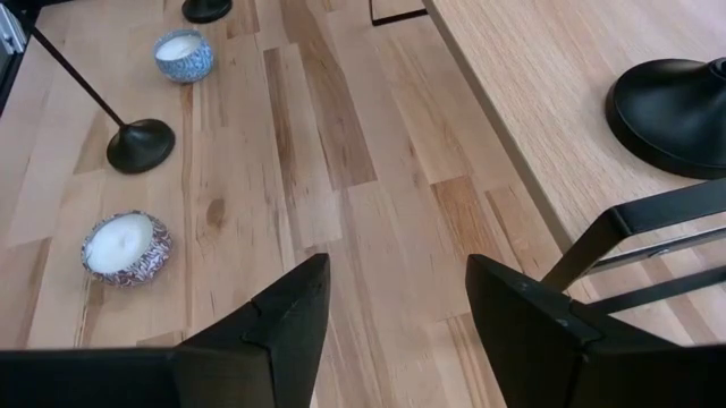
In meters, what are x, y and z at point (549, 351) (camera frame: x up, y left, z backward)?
(-0.027, -0.033, -0.066)

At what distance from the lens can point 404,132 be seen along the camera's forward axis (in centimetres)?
37.7

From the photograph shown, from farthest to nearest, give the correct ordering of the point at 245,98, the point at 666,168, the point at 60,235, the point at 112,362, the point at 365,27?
the point at 365,27
the point at 245,98
the point at 60,235
the point at 666,168
the point at 112,362

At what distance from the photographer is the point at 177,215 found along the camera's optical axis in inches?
13.63

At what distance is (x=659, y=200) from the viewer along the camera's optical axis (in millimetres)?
118

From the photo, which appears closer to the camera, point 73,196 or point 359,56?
point 73,196

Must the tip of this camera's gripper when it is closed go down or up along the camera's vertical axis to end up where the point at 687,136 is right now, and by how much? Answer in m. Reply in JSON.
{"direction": "up", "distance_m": 0.047}

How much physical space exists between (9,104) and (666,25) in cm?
65.0

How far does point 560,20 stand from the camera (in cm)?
21.8

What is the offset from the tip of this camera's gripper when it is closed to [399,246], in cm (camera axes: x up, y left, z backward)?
(-1.8, -1.5, -20.6)

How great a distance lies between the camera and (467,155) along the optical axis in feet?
1.168

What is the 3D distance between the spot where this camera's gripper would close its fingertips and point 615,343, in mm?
59

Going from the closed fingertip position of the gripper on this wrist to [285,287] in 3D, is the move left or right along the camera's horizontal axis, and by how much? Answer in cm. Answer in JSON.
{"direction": "left", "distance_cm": 2.9}

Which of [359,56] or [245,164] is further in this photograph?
[359,56]

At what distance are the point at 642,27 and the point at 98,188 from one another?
0.469 m

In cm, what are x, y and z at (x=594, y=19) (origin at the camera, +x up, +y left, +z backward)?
(11.0, -13.3, -21.6)

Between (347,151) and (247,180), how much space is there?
0.103 metres

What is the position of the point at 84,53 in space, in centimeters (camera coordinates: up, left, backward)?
(20.0, 38.0, -48.2)

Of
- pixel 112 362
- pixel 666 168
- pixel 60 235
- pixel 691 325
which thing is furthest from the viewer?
pixel 60 235

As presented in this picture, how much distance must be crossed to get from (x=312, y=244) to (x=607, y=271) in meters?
0.242

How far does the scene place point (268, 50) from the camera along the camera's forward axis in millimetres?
458

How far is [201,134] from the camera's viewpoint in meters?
0.396

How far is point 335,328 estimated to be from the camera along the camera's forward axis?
0.285m

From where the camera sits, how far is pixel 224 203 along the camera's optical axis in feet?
1.147

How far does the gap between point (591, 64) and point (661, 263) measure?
0.622 feet

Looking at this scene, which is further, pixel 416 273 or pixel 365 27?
pixel 365 27

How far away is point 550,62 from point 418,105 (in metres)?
0.200
